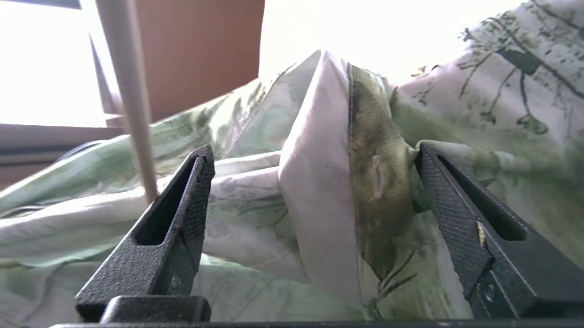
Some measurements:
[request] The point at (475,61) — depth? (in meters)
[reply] ~0.143 meters
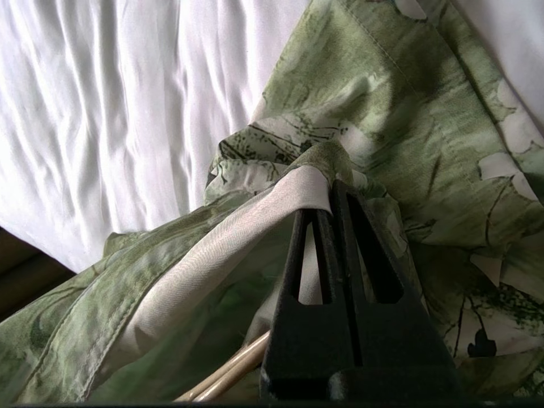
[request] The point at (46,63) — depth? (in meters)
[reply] ~0.366 meters
